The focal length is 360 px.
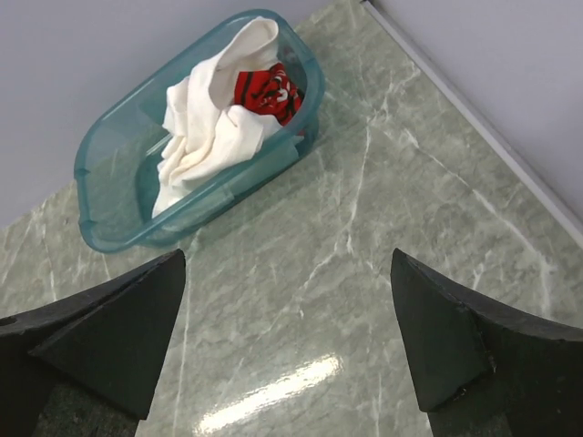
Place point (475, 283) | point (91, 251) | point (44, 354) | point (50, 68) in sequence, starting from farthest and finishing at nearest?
point (91, 251) → point (50, 68) → point (475, 283) → point (44, 354)

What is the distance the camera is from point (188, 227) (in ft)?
1.599

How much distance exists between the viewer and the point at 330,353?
14.24 inches

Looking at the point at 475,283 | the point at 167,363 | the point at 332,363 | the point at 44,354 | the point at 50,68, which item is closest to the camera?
the point at 44,354

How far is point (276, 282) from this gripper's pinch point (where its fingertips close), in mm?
273

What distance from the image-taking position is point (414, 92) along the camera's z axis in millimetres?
436

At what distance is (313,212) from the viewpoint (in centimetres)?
43.0

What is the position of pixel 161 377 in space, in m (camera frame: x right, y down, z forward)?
(-0.165, 0.194, 0.428)

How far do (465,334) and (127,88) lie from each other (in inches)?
24.36

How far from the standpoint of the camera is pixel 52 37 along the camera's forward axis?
47.5 centimetres

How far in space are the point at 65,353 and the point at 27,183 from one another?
2.360 feet

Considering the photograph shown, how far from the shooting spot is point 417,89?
43.7 cm

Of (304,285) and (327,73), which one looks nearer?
(304,285)

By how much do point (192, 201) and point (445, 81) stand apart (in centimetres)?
33.1

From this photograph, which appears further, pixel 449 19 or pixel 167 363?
pixel 167 363

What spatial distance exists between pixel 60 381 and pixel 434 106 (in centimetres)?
43.6

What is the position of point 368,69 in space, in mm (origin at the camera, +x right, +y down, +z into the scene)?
(94, -197, 478)

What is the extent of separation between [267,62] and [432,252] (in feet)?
1.036

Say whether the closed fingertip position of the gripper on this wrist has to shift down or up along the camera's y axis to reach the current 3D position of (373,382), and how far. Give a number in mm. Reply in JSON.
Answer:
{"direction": "down", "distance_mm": 139}

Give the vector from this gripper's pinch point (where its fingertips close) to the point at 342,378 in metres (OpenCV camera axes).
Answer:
(0.049, 0.139, 0.199)

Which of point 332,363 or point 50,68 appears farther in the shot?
point 50,68

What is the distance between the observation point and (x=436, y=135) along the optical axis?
404mm

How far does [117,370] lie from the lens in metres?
0.096

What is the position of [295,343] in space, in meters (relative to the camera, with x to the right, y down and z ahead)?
(-0.003, 0.135, 0.380)

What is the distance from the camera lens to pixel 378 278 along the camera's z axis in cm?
37.1

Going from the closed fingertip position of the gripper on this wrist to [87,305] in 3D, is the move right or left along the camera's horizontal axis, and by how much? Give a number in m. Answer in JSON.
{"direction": "left", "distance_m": 0.047}

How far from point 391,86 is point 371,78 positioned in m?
0.033
